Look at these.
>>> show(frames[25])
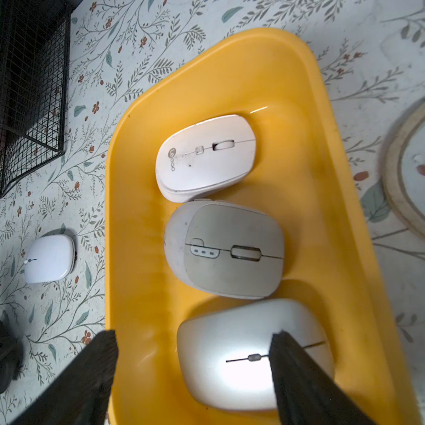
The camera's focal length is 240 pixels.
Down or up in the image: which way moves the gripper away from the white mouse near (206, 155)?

down

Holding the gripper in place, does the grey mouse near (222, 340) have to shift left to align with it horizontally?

Yes.

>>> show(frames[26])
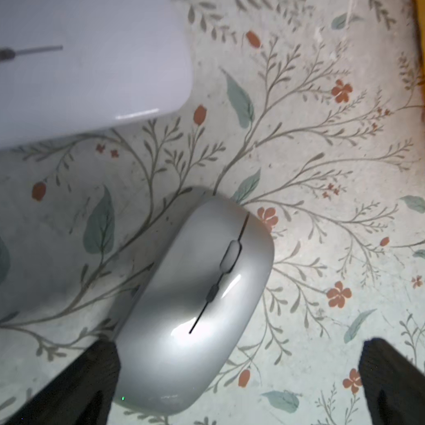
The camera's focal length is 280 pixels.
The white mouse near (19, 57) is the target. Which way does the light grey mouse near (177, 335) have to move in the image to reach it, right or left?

left

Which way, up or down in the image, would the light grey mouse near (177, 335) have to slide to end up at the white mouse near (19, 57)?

up

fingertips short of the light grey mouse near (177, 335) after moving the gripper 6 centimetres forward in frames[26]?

No.

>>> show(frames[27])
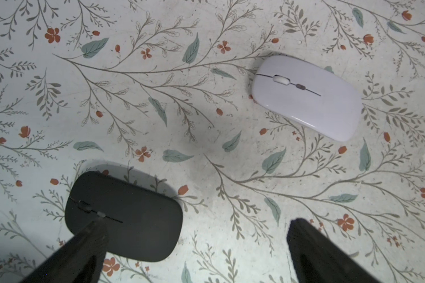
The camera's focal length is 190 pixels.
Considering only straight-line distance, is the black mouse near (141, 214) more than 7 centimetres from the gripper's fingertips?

Yes.

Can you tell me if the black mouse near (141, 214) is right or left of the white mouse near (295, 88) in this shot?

left

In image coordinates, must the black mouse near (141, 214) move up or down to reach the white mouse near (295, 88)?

up

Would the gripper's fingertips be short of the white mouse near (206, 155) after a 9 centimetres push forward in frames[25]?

Yes.

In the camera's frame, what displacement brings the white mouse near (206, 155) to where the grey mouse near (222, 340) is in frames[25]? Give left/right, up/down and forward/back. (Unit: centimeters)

right 1, down 12, back 3

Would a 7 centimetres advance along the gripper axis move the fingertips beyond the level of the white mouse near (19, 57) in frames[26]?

Yes.

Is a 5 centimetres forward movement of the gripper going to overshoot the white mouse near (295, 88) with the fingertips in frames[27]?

No.

